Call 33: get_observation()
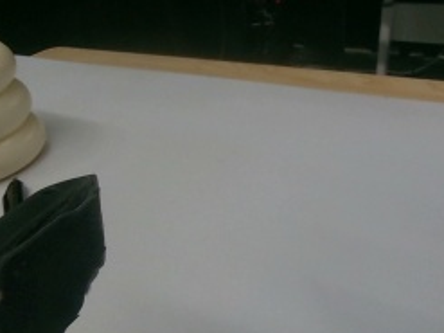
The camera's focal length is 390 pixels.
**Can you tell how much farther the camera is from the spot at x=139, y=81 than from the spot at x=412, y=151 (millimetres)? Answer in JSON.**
{"result_mm": 188}

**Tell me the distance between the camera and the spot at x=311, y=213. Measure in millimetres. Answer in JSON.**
{"result_mm": 252}

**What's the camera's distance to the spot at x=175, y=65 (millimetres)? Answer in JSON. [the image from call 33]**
{"result_mm": 569}

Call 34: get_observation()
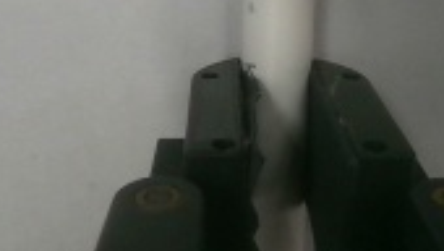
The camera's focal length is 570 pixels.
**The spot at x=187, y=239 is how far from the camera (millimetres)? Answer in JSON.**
{"result_mm": 61}

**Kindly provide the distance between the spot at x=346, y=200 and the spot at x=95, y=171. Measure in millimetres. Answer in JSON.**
{"result_mm": 58}

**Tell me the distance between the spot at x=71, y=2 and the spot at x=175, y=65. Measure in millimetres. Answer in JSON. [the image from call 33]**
{"result_mm": 824}

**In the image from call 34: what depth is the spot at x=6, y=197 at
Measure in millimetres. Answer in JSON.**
{"result_mm": 113}

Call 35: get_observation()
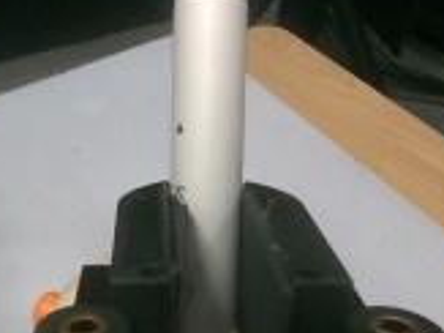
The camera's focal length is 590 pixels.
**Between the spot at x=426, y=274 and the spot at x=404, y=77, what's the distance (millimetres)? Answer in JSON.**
{"result_mm": 1265}

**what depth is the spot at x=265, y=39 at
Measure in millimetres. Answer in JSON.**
{"result_mm": 566}

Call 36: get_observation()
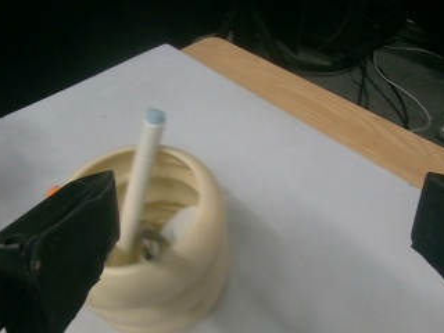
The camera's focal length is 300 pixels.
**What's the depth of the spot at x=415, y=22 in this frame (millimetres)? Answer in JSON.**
{"result_mm": 1627}

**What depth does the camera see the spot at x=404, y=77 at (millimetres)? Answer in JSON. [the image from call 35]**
{"result_mm": 1542}

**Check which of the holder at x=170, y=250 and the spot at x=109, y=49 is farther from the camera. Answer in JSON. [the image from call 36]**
{"result": "spot at x=109, y=49"}

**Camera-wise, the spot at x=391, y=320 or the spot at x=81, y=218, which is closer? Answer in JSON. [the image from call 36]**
{"result": "spot at x=81, y=218"}

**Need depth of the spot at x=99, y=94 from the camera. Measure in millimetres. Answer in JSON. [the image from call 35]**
{"result_mm": 453}

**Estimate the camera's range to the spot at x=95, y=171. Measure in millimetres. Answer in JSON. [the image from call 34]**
{"result_mm": 112}

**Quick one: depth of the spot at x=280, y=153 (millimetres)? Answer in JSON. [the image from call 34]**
{"result_mm": 87}

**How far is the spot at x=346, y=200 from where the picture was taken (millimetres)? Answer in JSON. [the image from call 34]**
{"result_mm": 70}

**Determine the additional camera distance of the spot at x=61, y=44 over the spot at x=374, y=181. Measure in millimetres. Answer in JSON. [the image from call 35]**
{"result_mm": 1032}

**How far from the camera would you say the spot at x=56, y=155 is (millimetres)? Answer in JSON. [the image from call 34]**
{"result_mm": 112}

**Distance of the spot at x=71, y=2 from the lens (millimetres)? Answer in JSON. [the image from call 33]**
{"result_mm": 1210}

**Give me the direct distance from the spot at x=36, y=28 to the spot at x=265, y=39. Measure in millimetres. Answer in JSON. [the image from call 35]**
{"result_mm": 961}

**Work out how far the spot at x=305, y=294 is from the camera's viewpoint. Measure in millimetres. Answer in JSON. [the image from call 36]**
{"result_mm": 222}

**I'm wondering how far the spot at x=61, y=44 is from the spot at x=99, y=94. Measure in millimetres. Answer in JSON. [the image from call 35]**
{"result_mm": 1058}

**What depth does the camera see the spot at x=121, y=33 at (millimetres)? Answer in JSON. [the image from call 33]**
{"result_mm": 1372}

